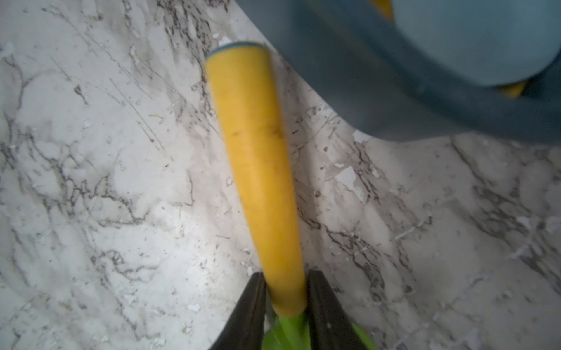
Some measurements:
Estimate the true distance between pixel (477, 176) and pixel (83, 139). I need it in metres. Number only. 0.204
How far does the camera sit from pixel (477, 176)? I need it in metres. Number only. 0.098
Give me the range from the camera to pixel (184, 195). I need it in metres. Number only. 0.102
